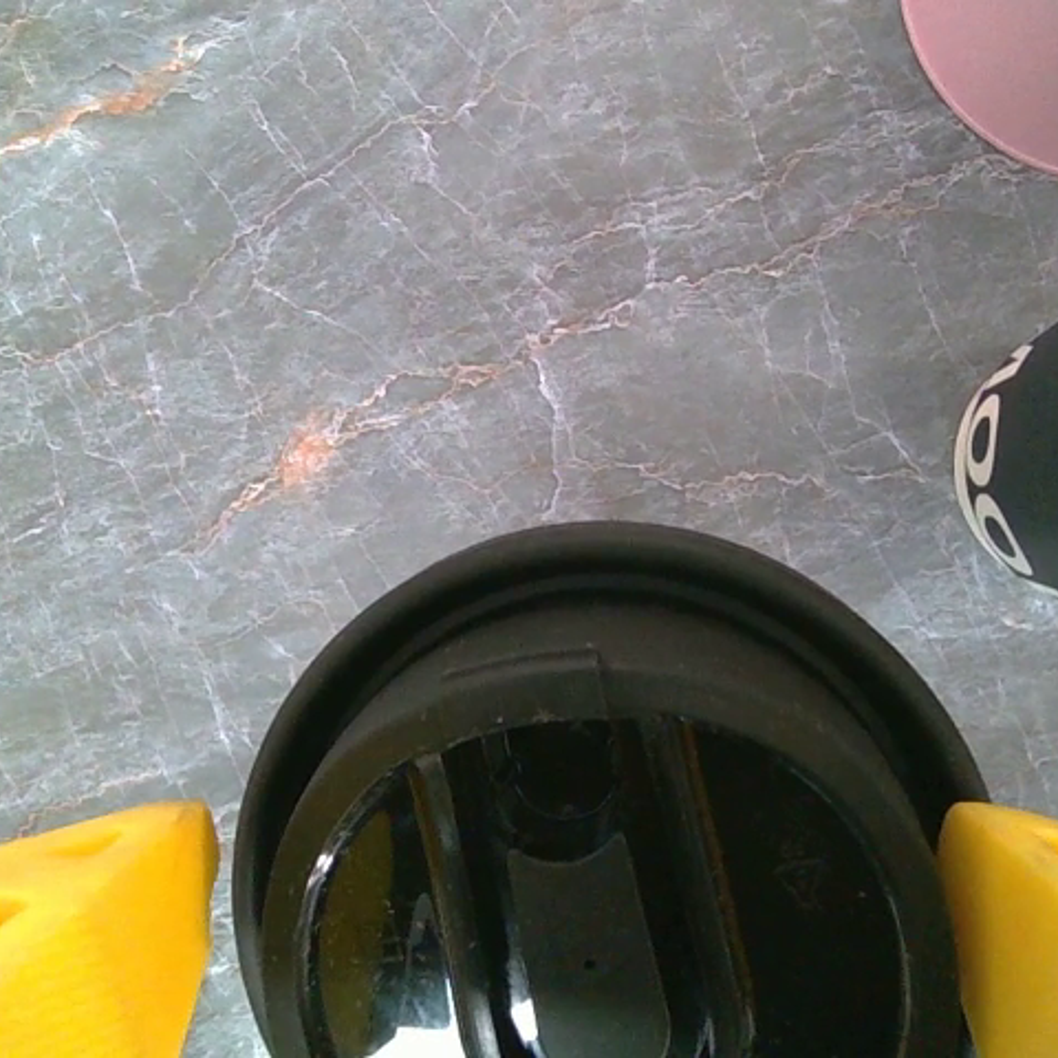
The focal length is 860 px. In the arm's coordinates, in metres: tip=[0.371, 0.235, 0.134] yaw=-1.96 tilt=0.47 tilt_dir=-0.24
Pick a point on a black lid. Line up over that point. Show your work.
Black lid: at (600, 814)
Going straight down, the gripper lands at: (578, 845)
Error right in the picture ≈ 0.003 m
Error up in the picture ≈ 0.005 m
Picture right, in the arm's axes = (cos(yaw), sin(yaw)) = (cos(-1.96), sin(-1.96)) = (-0.379, -0.925)
Picture up, in the arm's axes = (-sin(yaw), cos(yaw)) = (0.925, -0.379)
Move = error right × picture right + error up × picture up = 0.003 × (-0.379, -0.925) + 0.005 × (0.925, -0.379) = (0.003, -0.005) m
New position = tip + move = (0.371, 0.235) + (0.003, -0.005) = (0.374, 0.230) m
Length of the move = √(0.003² + (-0.005)²) = 0.006 m
Lined up to begin with (within 0.02 m)? 0.006 < 0.02, so yes
